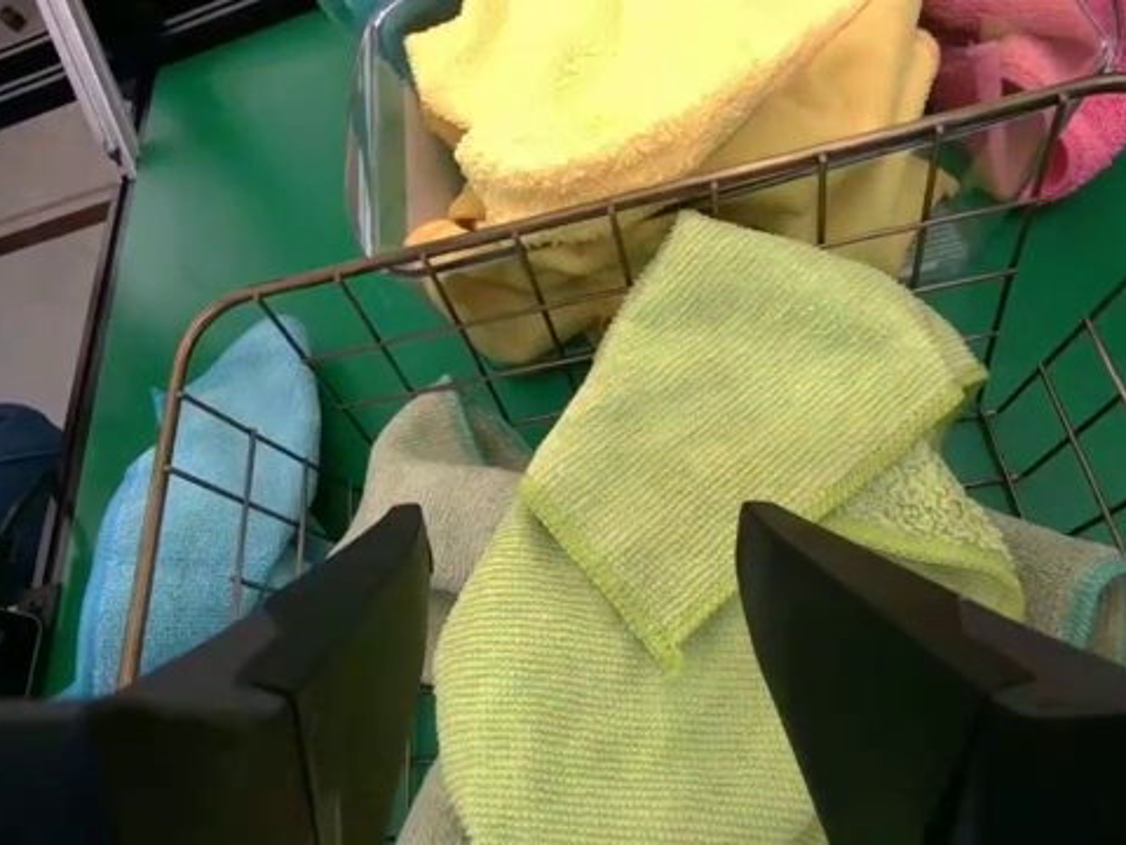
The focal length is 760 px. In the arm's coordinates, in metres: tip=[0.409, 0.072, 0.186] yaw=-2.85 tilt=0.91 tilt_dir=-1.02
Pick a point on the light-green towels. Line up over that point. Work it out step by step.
Light-green towels: pixel (723, 423)
Spot straight below the gripper: (667, 667)
Error right in the image: about 0.021 m
Error up in the image: about 0.059 m
Image right, in the arm's axes = (cos(yaw), sin(yaw)) = (cos(-2.85), sin(-2.85)) = (-0.958, -0.287)
Image up, in the arm's axes = (-sin(yaw), cos(yaw)) = (0.287, -0.958)
Move = error right * image right + error up * image up = 0.021 * (-0.958, -0.287) + 0.059 * (0.287, -0.958) = (-0.003, -0.063) m
Target = tip + move = (0.409, 0.072) + (-0.003, -0.063) = (0.406, 0.009) m
Distance to move = sqrt((-0.003)^2 + (-0.063)^2) = 0.063 m
Lined up before moving (within 0.02 m)? 0.063 >= 0.02, so no
